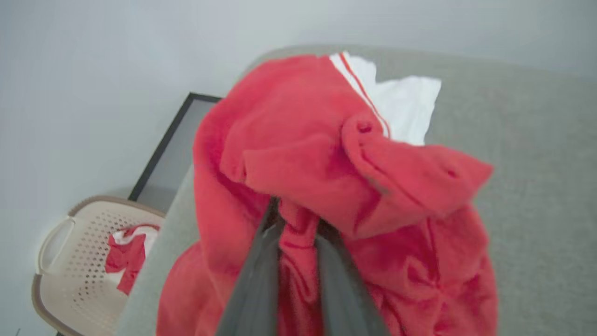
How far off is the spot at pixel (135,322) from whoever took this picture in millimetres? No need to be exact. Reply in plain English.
The range from the camera to the spot at pixel (135,322) is 187 millimetres.
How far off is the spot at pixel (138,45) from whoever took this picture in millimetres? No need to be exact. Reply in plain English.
The range from the camera to the spot at pixel (138,45) is 523 millimetres.
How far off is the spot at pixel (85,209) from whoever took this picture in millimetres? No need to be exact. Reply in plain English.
The range from the camera to the spot at pixel (85,209) is 464 millimetres.
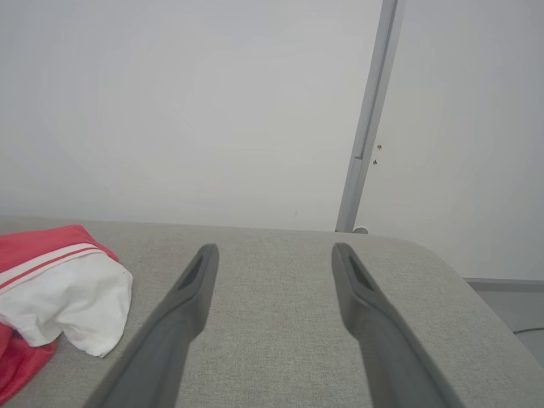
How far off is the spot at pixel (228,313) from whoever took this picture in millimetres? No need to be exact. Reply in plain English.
The range from the camera to the spot at pixel (228,313) is 308 millimetres.
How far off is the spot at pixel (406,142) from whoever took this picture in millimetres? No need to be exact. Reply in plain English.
The range from the camera to the spot at pixel (406,142) is 680 millimetres.
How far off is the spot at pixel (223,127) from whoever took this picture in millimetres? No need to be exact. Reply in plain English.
The range from the camera to the spot at pixel (223,127) is 579 millimetres.
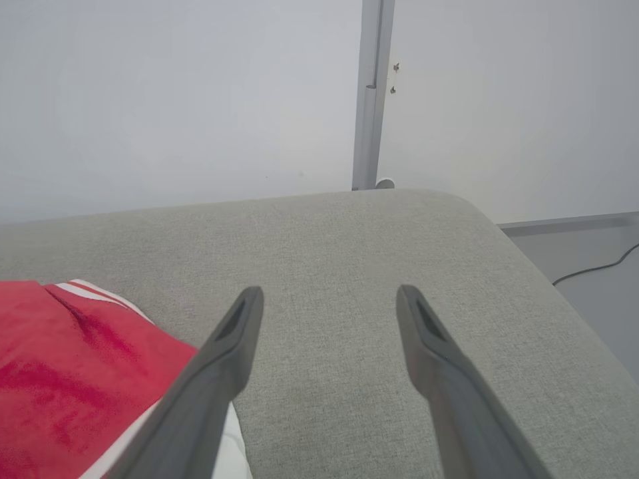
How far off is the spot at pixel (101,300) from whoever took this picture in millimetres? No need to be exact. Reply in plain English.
The range from the camera to the spot at pixel (101,300) is 259 millimetres.
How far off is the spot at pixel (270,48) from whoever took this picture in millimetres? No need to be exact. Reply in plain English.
The range from the camera to the spot at pixel (270,48) is 490 millimetres.
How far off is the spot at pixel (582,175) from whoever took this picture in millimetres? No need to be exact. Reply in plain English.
The range from the camera to the spot at pixel (582,175) is 812 millimetres.
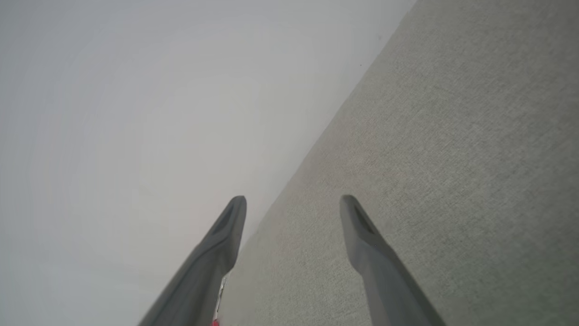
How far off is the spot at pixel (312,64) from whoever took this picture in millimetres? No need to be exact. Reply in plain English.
The range from the camera to the spot at pixel (312,64) is 536 millimetres.
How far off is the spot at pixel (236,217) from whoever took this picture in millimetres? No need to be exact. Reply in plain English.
The range from the camera to the spot at pixel (236,217) is 96 millimetres.
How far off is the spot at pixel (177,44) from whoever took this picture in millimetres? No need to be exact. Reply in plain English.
The range from the camera to the spot at pixel (177,44) is 496 millimetres.
